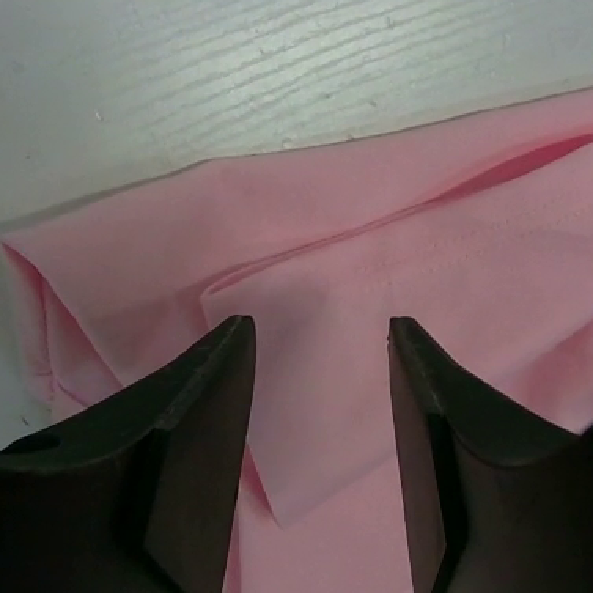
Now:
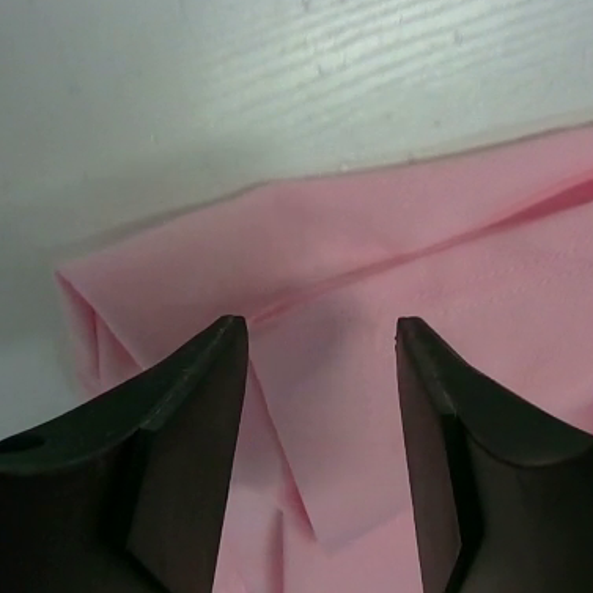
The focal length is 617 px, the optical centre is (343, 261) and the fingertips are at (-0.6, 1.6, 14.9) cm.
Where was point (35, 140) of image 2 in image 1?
out of view
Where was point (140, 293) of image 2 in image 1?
[91, 262]
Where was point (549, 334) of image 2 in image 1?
[485, 300]
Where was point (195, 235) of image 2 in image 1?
[145, 207]
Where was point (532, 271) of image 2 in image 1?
[466, 242]
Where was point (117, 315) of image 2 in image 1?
[67, 285]
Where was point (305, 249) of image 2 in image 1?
[253, 221]
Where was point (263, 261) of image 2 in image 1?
[212, 233]
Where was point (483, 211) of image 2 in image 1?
[420, 187]
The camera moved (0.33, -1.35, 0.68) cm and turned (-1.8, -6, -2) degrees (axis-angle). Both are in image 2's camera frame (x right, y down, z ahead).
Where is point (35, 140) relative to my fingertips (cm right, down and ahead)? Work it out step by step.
Match in image 1: out of view, so can't triangulate
Depth: about 14.9 cm
Right of the camera = (x - centre x) * depth / focal length = (35 - 343) * 14.9 / 617 = -7.4 cm
Down from the camera = (y - centre y) * depth / focal length = (140 - 261) * 14.9 / 617 = -2.9 cm
Offset = (right, down, depth) - fingertips = (-7.4, -2.9, 14.9) - (-0.6, 1.6, 14.9) = (-6.8, -4.5, 0.0) cm
Would closing now pinch that exact spot? no
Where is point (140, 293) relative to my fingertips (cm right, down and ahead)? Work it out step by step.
Match in image 1: (91, 262)
Lens distortion: small
With the camera's turn undone = (91, 262) rotated by (1.8, 6, 2) degrees = (164, 236)
Shift in y = 236 - 293 = -57 px
Pixels from centre = 236 - 261 = -25 px
Depth = (focal length * move down - pixels from centre * move ahead) / shift = (617 * (-1.35) - (-25) * 0.68) / (-57) = (-832.95 - (-17)) / (-57) = -815.95 / (-57) = 14.3 cm
Right of the camera = (x - centre x) * depth / focal length = (140 - 343) * 14.3 / 617 = -4.7 cm
Down from the camera = (y - centre y) * depth / focal length = (293 - 261) * 14.3 / 617 = 0.7 cm
Offset = (right, down, depth) - fingertips = (-4.7, 0.7, 14.3) - (-0.6, 1.6, 14.9) = (-4.1, -0.9, -0.6) cm
Would closing now pinch that exact spot? maybe
